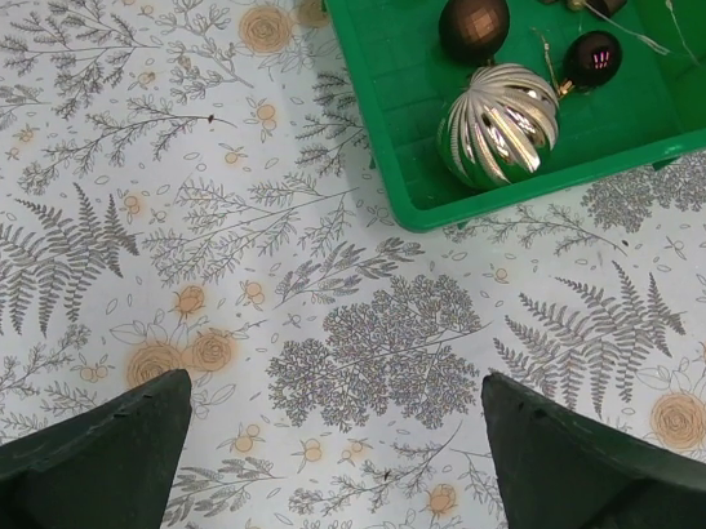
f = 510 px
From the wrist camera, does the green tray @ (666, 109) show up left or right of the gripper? right
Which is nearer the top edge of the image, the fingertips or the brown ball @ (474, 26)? The brown ball @ (474, 26) is closer to the top edge than the fingertips.
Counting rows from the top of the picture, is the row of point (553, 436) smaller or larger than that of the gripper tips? The row number is larger for point (553, 436).
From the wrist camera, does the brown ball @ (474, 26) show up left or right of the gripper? right
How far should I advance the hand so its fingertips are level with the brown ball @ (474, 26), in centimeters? Looks like 27.9 centimeters.
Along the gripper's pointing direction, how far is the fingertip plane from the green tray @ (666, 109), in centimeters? Roughly 26.7 centimeters ahead of the tips.
